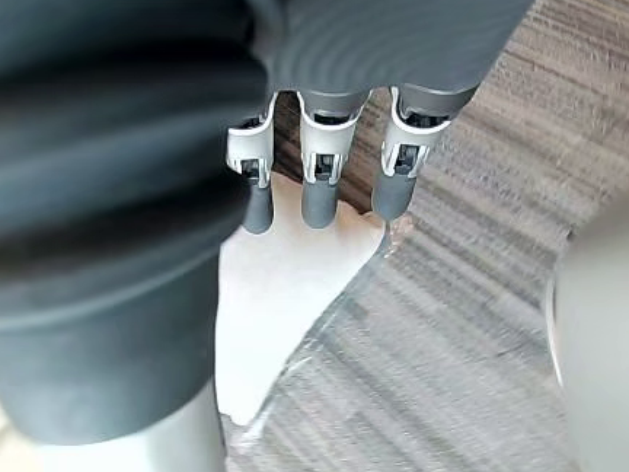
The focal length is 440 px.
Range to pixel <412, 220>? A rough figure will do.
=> approximately 0.60 meters
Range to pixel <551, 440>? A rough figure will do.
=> approximately 0.52 meters
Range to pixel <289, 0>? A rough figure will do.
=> approximately 0.07 meters
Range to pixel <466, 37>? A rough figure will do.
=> approximately 0.09 meters
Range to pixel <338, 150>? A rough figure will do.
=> approximately 0.16 meters
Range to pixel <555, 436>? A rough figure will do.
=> approximately 0.52 meters
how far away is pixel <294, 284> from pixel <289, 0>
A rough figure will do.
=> approximately 0.49 meters
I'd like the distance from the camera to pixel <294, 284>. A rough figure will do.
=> approximately 0.55 meters
